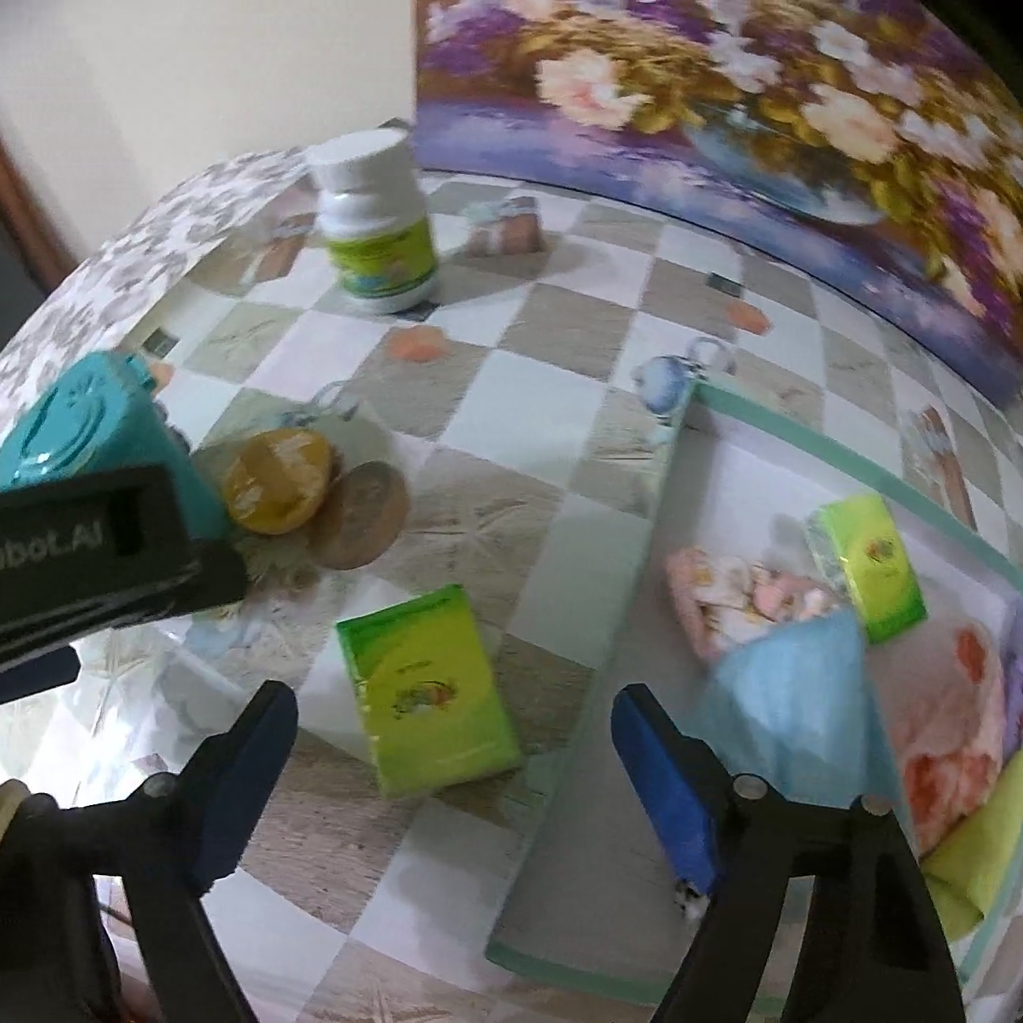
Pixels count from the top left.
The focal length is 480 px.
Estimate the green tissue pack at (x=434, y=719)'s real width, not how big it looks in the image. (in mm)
About 45 millimetres
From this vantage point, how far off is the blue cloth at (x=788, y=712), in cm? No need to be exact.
About 11 centimetres
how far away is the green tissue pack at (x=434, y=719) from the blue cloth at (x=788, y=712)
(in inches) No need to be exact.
About 4 inches
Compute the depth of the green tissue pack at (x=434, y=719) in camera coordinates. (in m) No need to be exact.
About 0.15 metres
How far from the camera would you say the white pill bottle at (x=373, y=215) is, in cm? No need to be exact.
About 19 centimetres
